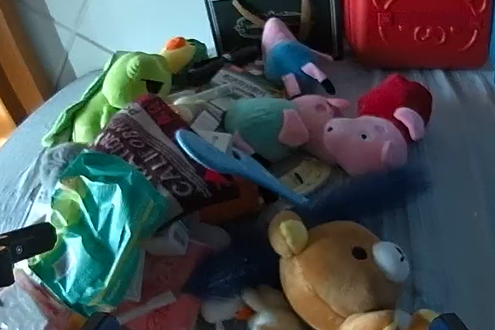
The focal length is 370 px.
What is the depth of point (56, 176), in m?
0.408
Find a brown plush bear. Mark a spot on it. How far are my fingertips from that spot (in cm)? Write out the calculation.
Where the fingertips would meet: at (278, 310), depth: about 12.9 cm
Brown plush bear: at (340, 275), depth: about 29.9 cm
Forward = object depth - fingertip depth = 29.9 - 12.9 = 17.0 cm
Right of the fingertips: about 5.2 cm
Down from the fingertips: about 1.9 cm
Distance = sqrt(forward^2 + right^2 + down^2) = sqrt(17.0^2 + 5.2^2 + 1.9^2) = 17.9 cm
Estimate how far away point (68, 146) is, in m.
0.435
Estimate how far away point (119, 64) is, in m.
0.509
